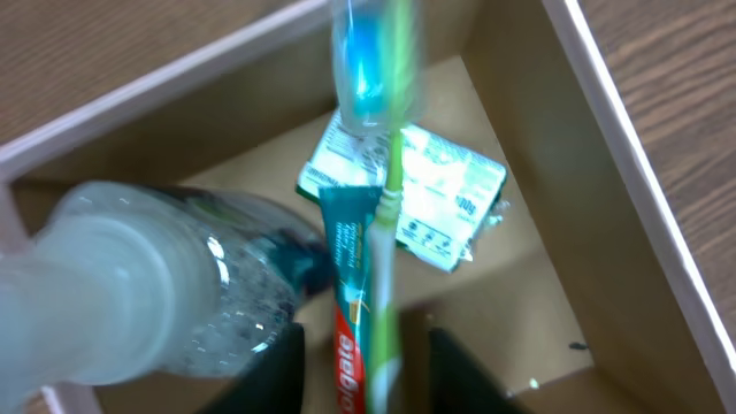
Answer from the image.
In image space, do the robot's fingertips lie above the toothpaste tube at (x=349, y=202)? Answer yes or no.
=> No.
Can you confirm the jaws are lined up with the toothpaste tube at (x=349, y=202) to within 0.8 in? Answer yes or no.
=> Yes.
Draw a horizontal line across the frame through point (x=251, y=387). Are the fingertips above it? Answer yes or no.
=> Yes.
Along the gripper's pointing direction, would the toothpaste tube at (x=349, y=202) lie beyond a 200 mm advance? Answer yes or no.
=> No.
